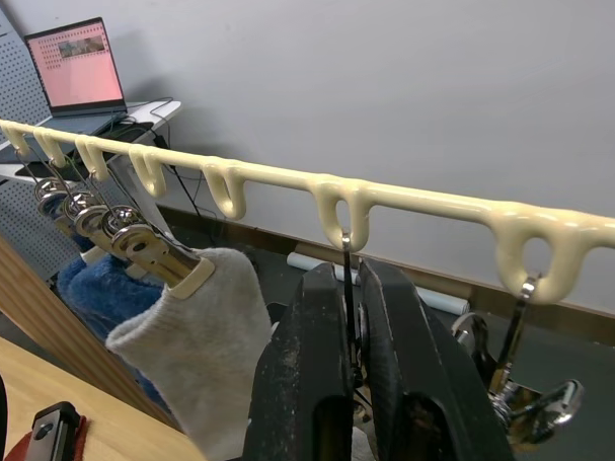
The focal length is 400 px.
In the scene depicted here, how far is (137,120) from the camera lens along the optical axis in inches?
40.38

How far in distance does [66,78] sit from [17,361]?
951 millimetres

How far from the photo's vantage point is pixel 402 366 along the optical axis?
63mm

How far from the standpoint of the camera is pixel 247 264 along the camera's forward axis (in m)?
0.187

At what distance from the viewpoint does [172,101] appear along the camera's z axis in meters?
1.073

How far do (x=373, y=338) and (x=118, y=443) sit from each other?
0.335m

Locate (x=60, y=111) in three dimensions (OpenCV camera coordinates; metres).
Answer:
(-0.727, -0.348, 1.159)

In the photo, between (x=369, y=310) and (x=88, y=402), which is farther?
(x=88, y=402)

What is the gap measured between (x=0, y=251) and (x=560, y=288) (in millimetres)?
533

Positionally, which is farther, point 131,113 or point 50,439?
point 131,113

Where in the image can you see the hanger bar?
[394,197]

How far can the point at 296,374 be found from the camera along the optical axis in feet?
0.205

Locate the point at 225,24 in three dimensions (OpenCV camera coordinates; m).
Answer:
(-0.192, -0.480, 0.918)

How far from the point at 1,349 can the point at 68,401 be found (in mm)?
177

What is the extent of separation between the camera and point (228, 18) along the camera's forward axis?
0.904m

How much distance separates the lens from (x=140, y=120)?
3.348 feet

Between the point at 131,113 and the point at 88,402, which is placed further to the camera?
the point at 131,113

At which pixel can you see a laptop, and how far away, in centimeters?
[79,66], 107.7 centimeters

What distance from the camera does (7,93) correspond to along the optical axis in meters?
1.217
